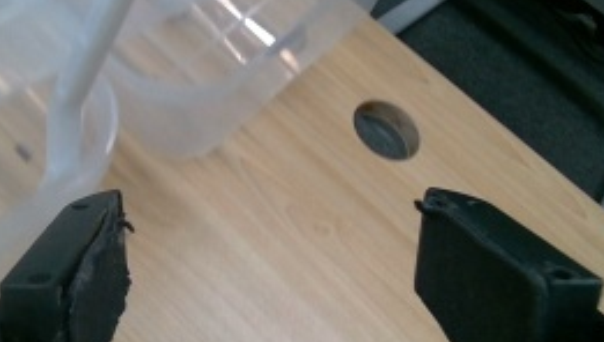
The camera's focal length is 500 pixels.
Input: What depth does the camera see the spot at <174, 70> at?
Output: 311 mm
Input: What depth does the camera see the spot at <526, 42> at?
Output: 1702 mm
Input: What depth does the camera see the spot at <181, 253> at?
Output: 251 mm
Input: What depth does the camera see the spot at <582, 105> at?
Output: 1633 mm
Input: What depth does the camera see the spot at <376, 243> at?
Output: 300 mm
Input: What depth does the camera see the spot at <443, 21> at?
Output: 1606 mm
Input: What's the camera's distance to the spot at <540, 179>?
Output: 384 mm
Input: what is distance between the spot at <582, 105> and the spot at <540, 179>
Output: 1425 mm
